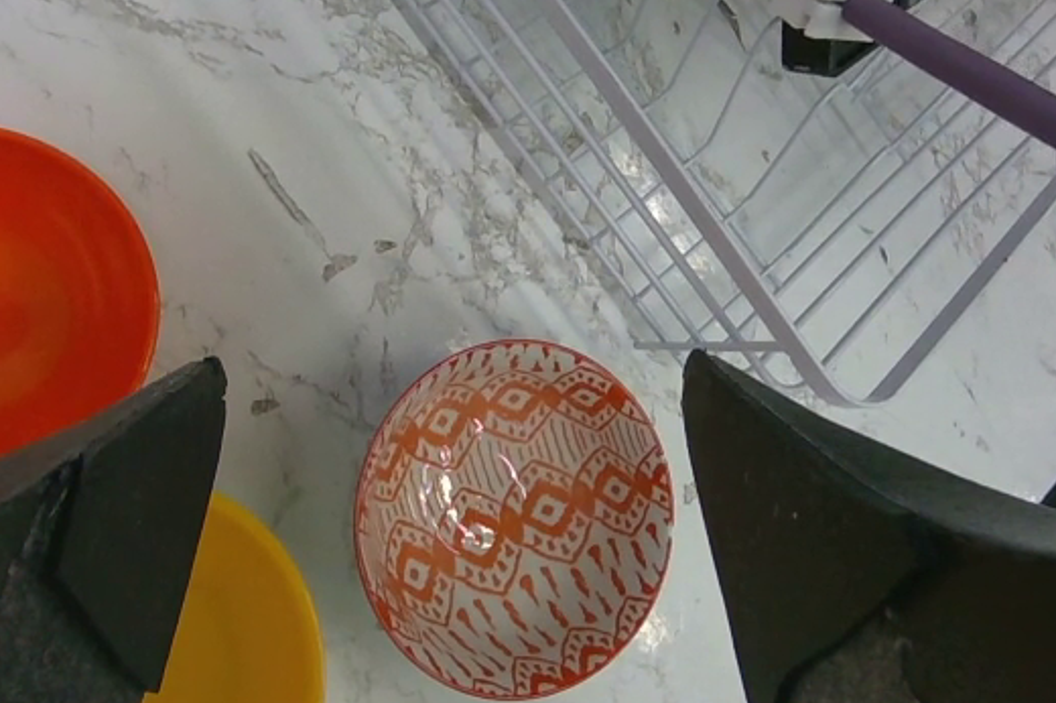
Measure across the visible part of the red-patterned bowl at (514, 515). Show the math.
Physical span ≈ 11.7 cm
Edges: (513, 340), (513, 699)
Apparent span = 699 - 340 = 359 px
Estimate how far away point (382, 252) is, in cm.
32.7
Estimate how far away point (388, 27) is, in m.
0.35
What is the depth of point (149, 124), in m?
0.31
